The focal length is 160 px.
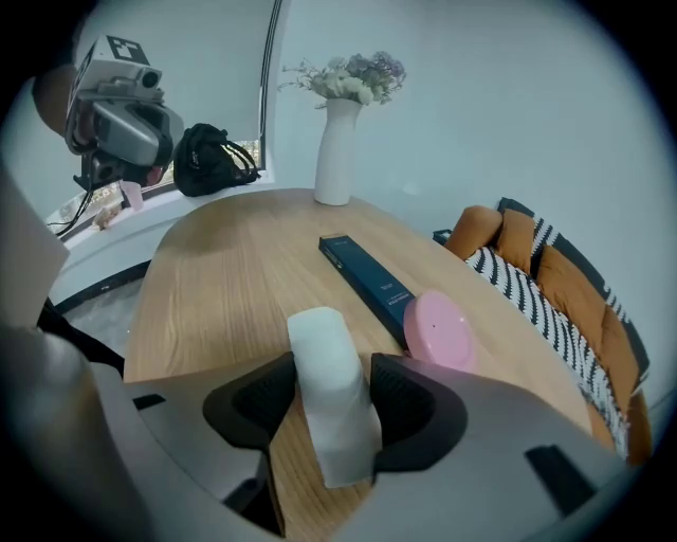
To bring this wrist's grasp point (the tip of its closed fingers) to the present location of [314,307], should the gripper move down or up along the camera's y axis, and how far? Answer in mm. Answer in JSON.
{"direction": "up", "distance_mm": 23}

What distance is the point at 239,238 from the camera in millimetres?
220

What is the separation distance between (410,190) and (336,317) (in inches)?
54.60

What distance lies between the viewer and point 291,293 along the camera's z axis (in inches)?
6.17

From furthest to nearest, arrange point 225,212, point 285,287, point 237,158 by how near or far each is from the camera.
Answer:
point 237,158 > point 225,212 > point 285,287

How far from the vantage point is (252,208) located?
0.317 metres

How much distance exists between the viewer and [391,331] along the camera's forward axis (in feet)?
0.434

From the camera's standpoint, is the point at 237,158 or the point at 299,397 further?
the point at 237,158

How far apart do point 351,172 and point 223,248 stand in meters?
0.313

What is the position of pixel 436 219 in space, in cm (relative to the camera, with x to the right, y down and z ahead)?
(76.0, -42.1, 104.3)

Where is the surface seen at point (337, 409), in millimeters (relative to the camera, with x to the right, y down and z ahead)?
(2, 75, 74)

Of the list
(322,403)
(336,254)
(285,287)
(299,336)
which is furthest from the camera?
(336,254)

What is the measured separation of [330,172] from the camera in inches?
12.70

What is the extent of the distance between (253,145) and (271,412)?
1262mm

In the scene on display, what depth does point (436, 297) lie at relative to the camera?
129 millimetres

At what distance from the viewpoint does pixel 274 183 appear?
2.585 feet

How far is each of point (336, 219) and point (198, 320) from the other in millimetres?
276

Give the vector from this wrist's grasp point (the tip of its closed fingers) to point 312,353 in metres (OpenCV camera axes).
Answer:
(-0.007, -0.004, -0.012)

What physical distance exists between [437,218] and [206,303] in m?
1.348

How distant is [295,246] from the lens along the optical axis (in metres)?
0.220

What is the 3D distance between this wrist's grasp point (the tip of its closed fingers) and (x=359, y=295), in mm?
73

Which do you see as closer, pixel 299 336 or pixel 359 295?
pixel 299 336

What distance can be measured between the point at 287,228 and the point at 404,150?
133.7 centimetres

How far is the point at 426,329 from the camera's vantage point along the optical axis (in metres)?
0.105

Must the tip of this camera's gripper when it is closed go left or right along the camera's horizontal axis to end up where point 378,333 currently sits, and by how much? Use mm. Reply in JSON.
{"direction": "right", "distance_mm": 46}

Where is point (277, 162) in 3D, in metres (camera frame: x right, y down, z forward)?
(-0.304, -0.601, 0.716)

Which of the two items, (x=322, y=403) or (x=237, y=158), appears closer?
(x=322, y=403)
